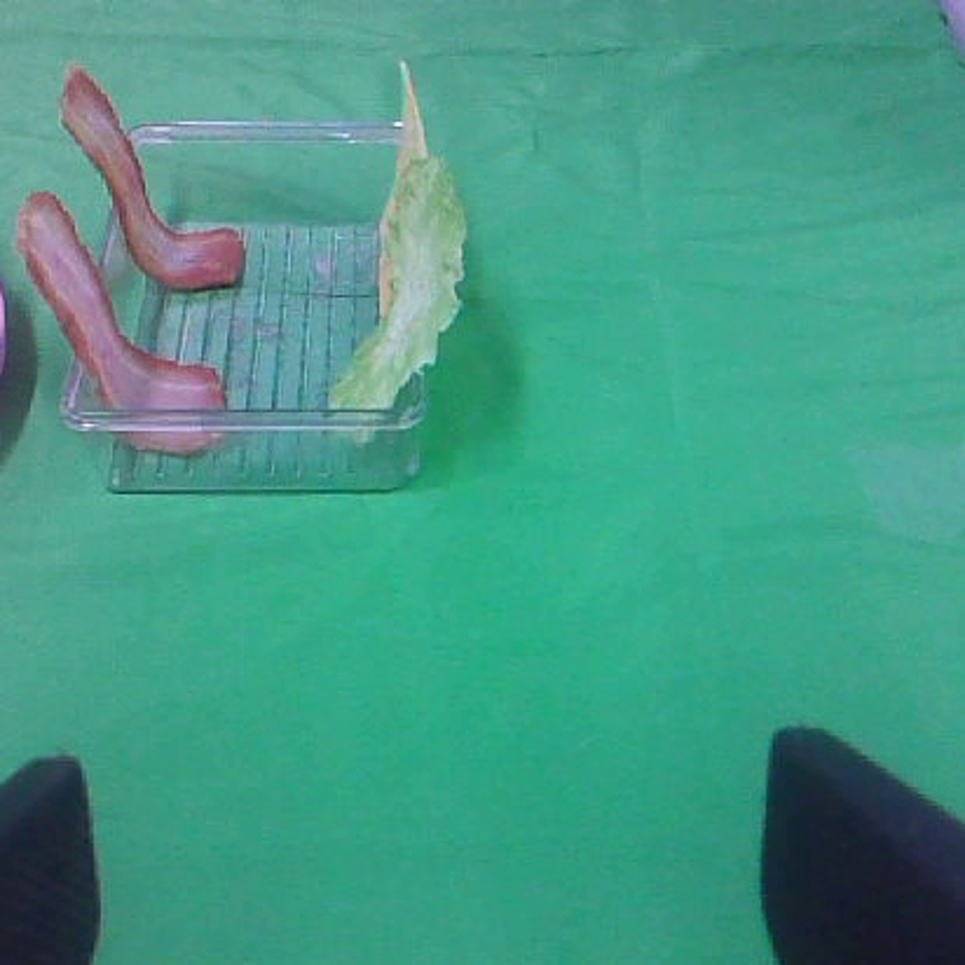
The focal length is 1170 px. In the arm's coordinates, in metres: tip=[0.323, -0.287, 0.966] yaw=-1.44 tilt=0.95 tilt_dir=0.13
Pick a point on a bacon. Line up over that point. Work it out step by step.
Bacon: pixel (186, 258)
Spot straight below the gripper: below the picture
Gap right in the picture ≈ -0.093 m
Gap up in the picture ≈ 0.351 m
Picture right, in the arm's axes = (cos(yaw), sin(yaw)) = (cos(-1.44), sin(-1.44)) = (0.130, -0.991)
Picture up, in the arm's axes = (-sin(yaw), cos(yaw)) = (0.991, 0.130)
Move = gap right * picture right + gap up * picture up = -0.093 * (0.130, -0.991) + 0.351 * (0.991, 0.130) = (0.336, 0.138) m
New position = tip + move = (0.323, -0.287) + (0.336, 0.138) = (0.659, -0.149) m
Length of the move = sqrt(0.336^2 + 0.138^2) = 0.363 m
Lined up to begin with (within 0.02 m)? 0.363 >= 0.02, so no
